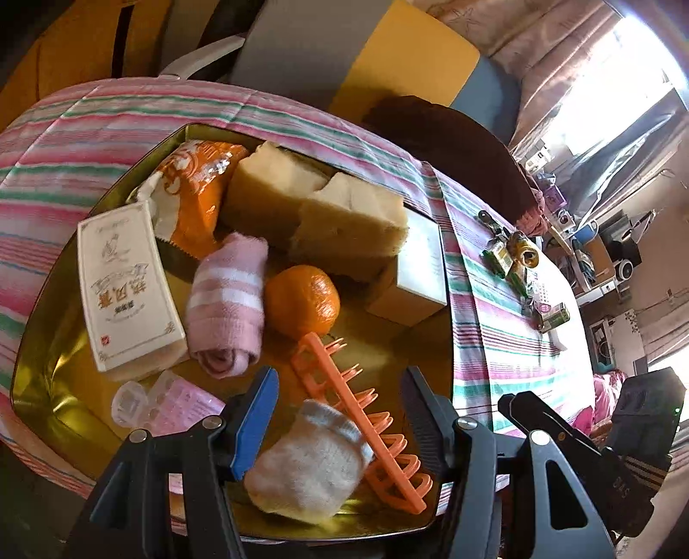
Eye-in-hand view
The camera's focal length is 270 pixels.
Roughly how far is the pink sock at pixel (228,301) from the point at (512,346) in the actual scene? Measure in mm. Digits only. 373
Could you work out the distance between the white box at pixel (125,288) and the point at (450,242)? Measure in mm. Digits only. 373
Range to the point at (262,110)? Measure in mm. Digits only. 301
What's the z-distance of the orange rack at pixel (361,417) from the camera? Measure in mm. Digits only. 132
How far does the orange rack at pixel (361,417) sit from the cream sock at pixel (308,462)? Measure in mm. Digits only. 38
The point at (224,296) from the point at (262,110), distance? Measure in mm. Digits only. 322
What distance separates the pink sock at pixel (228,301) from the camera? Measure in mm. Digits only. 136
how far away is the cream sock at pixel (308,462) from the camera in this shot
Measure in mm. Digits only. 117
